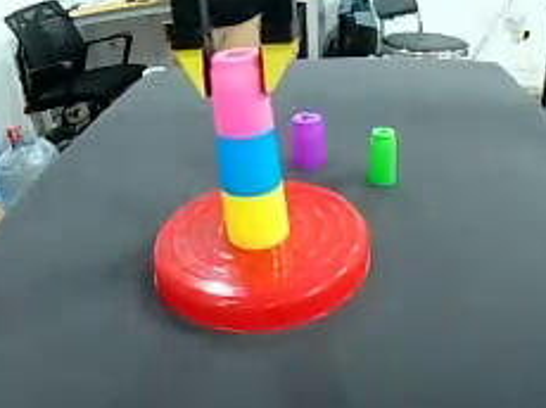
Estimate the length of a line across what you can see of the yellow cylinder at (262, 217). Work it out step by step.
True span: about 4.4 cm
Endpoints: (227, 223), (285, 214)
Span in the image = sqrt((285 - 227)^2 + (223 - 214)^2) = 59 px
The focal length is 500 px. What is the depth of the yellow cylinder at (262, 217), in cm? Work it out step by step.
Depth = focal length * true span / span in the image = 500 * 4.4 / 59 = 37.3 cm
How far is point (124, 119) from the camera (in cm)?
69.8
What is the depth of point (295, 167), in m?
0.532
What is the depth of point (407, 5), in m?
2.079
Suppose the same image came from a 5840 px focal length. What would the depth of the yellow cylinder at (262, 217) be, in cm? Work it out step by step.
Depth = focal length * true span / span in the image = 5840 * 4.4 / 59 = 435.5 cm
